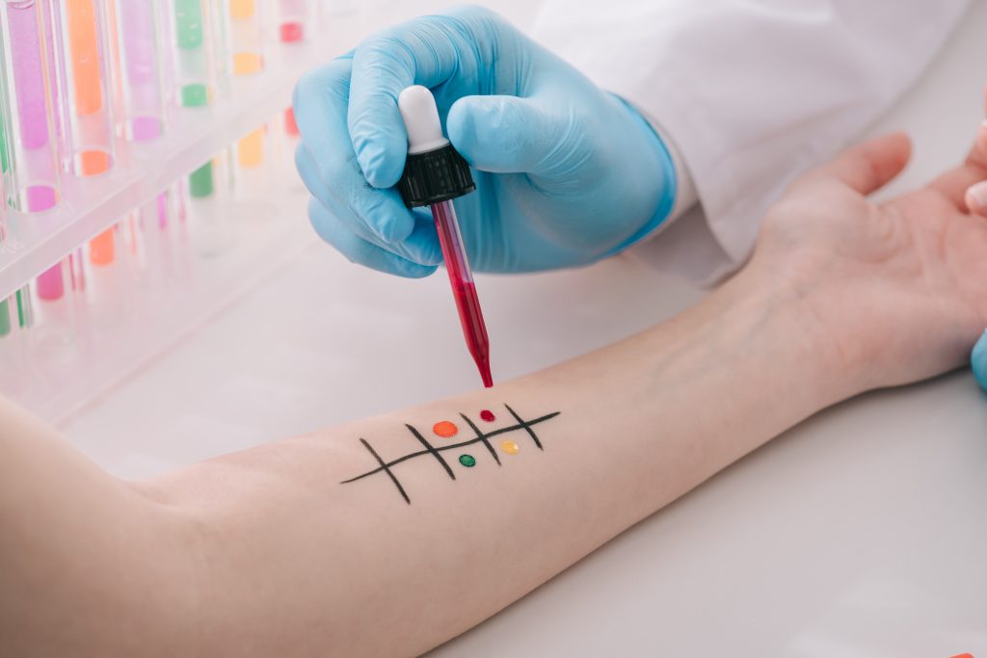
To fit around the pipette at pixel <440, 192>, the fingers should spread 0.8 in.
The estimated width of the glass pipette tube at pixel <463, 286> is 0.3 in.
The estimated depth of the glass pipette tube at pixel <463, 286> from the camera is 20.2 in.
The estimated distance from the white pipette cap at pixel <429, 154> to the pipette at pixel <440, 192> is 0.5 in.
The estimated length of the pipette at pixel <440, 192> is 3.6 in.
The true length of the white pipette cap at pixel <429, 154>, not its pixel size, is 1.4 in.
